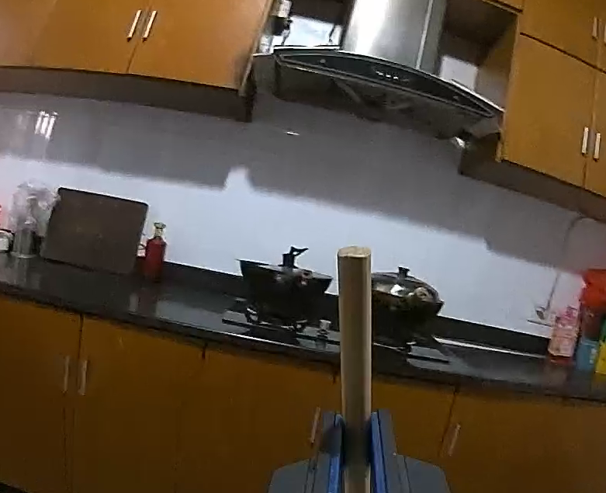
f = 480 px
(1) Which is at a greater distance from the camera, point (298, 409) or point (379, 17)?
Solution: point (379, 17)
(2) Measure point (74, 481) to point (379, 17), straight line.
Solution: roughly 1.88 m
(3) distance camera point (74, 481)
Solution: roughly 1.28 m
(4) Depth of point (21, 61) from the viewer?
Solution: roughly 1.46 m
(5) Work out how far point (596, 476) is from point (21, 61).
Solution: roughly 2.61 m
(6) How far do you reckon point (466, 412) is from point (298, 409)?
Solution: roughly 0.52 m
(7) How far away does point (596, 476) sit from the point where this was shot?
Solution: roughly 1.36 m
